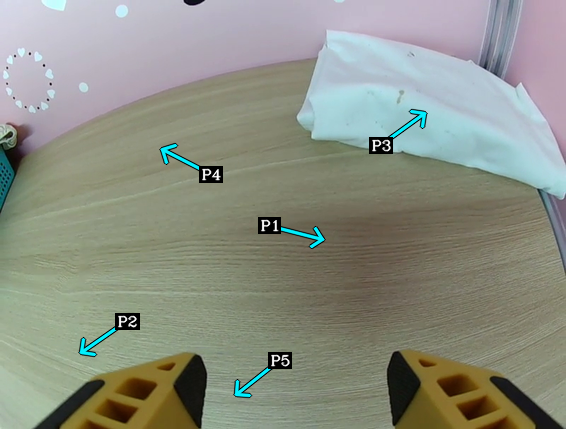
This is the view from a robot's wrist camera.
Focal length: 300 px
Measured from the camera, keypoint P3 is 236 millimeters away.
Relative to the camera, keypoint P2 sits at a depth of 223 millimeters.
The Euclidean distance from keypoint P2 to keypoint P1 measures 278 millimeters.
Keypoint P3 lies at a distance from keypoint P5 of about 284 millimeters.
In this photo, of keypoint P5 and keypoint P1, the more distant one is keypoint P1.
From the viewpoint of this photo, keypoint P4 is 335 millimeters away.
